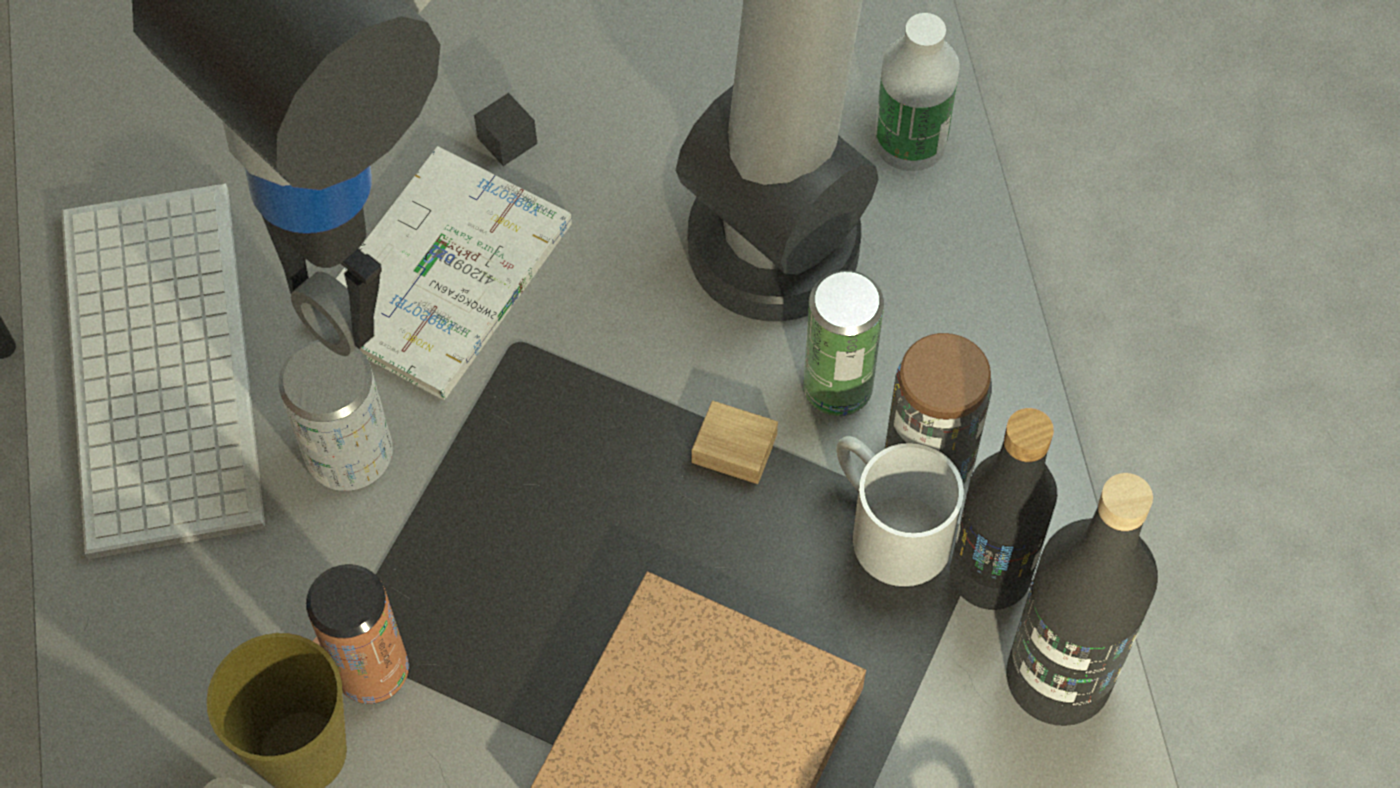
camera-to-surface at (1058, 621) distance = 1.45 m
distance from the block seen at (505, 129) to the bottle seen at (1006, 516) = 0.54 m
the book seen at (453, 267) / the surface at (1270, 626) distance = 1.00 m
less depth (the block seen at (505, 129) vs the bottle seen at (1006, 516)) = The bottle
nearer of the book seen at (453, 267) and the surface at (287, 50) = The surface at (287, 50)
